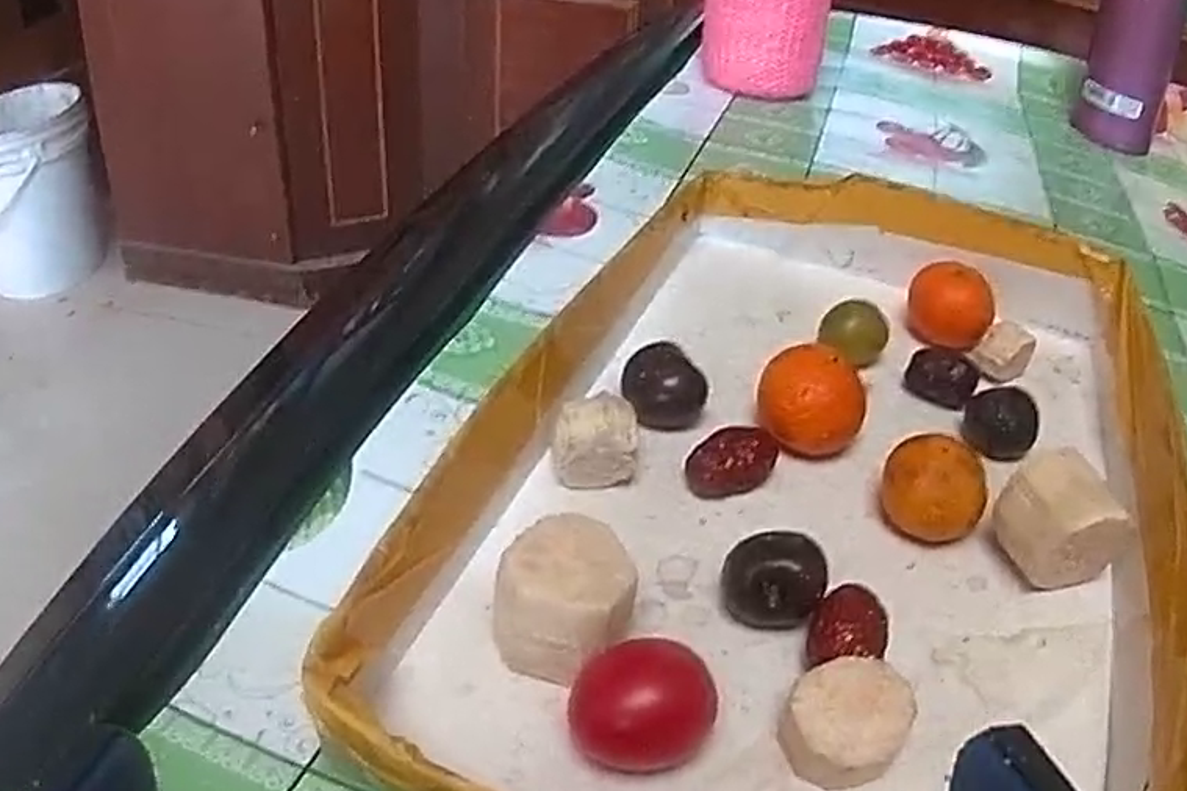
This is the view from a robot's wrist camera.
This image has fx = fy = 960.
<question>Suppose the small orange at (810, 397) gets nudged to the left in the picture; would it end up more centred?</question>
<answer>Yes</answer>
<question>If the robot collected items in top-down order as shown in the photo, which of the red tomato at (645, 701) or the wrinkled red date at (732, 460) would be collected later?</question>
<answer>The red tomato</answer>
